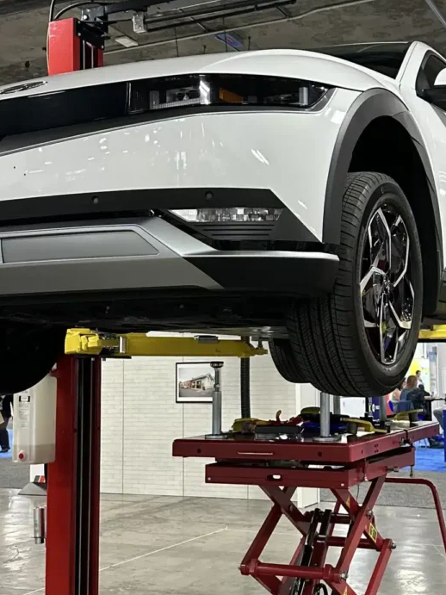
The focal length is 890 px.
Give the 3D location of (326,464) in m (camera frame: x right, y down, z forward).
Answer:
(0.40, 0.64, 3.38)

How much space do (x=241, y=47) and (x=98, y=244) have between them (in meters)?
6.23

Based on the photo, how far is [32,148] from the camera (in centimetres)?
252

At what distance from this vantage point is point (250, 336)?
404cm

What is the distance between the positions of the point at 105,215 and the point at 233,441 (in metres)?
1.37

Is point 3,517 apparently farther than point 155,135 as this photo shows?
Yes

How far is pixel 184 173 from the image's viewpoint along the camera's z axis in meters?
2.33

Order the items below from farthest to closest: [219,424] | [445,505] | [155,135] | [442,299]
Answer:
[445,505] > [219,424] > [442,299] > [155,135]

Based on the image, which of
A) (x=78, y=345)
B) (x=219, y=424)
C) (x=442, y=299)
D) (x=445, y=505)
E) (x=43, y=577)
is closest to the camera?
(x=442, y=299)

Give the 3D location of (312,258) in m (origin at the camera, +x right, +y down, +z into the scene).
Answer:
(0.24, -0.10, 2.33)

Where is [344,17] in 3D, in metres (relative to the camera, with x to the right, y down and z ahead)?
(1.02, -2.33, 7.34)

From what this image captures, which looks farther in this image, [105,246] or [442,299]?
[442,299]

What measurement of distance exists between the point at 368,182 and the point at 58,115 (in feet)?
3.00

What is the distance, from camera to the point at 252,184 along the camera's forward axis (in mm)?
2315

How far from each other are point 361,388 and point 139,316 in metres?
0.83

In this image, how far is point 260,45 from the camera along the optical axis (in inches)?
319

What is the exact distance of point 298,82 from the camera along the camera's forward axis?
2447 mm

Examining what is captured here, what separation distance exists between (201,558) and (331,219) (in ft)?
16.9

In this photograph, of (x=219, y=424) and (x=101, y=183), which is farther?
(x=219, y=424)

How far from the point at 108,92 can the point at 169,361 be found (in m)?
8.18

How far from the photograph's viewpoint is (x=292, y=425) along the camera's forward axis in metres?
3.93

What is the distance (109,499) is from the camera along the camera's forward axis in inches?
414

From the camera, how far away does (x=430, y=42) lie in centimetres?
787
